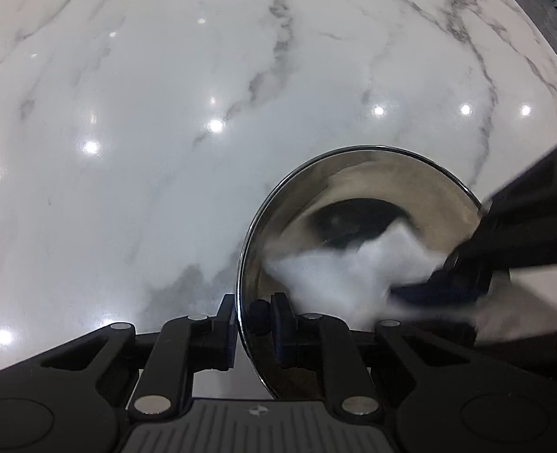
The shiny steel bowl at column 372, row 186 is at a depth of 0.169 meters.
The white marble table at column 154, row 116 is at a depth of 0.224 meters.
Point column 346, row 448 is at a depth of 0.051 meters.
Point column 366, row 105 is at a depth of 0.248 meters.
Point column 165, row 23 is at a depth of 0.255 meters.
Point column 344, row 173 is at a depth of 0.165 meters.
